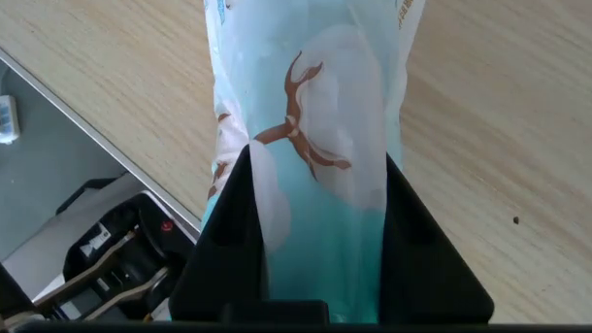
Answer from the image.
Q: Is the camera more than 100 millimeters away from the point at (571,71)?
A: yes
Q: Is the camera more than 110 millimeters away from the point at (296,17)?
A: no
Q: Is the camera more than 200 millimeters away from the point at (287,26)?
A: no
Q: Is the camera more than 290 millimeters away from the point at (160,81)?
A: no
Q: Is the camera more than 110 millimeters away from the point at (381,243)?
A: no
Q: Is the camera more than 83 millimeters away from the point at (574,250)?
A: yes
